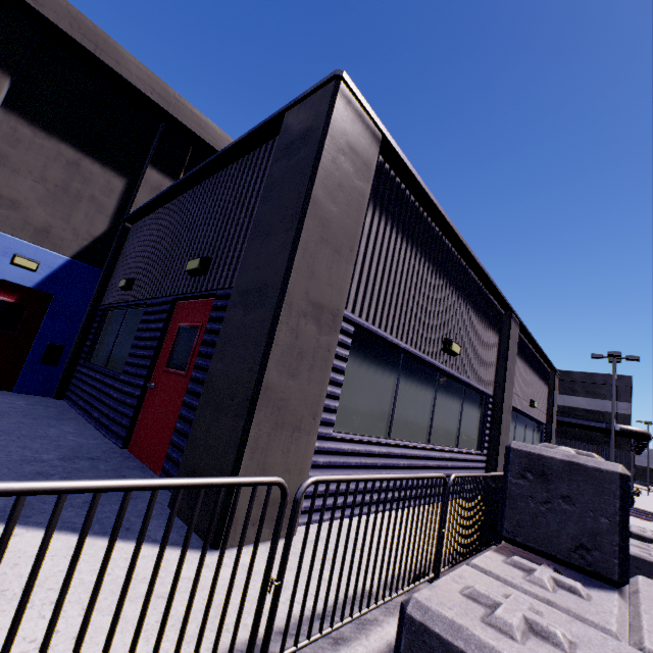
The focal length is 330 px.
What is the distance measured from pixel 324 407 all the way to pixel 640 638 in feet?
9.60

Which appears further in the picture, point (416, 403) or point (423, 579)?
point (416, 403)

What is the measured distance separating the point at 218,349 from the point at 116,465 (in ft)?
7.64

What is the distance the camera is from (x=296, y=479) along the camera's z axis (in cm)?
335

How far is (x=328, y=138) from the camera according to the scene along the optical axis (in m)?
3.65

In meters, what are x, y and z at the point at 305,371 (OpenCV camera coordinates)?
(-0.22, 0.48, 3.43)

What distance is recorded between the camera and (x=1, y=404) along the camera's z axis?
6.30 meters

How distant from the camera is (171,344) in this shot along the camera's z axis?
521 cm

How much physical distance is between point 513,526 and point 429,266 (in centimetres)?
412

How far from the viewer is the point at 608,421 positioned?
94.1ft

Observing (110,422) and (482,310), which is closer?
(110,422)

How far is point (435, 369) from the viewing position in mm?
6418

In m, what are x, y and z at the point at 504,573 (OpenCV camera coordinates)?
(1.37, 1.90, 2.51)

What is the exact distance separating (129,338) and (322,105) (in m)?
5.82

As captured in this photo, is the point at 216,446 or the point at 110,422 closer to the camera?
the point at 216,446

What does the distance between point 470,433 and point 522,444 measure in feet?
16.2

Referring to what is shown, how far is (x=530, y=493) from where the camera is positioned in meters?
3.24

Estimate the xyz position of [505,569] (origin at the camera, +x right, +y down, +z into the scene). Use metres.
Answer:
(1.42, 1.93, 2.60)

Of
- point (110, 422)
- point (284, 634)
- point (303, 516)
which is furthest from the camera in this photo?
point (110, 422)

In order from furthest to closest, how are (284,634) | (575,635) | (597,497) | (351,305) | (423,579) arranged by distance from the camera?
(351,305) > (597,497) > (423,579) > (575,635) > (284,634)

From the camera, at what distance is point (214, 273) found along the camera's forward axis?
4.80 metres

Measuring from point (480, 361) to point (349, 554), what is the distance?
6.13 m

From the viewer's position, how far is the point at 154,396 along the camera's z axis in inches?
200
